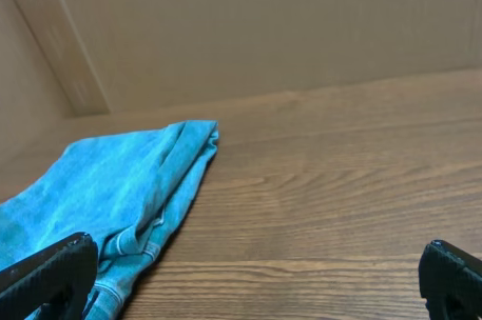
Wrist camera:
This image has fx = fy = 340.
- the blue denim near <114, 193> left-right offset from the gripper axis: 0.162 meters left
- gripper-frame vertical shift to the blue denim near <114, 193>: 0.155 meters down
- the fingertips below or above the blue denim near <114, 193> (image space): below
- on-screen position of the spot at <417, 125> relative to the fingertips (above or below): above
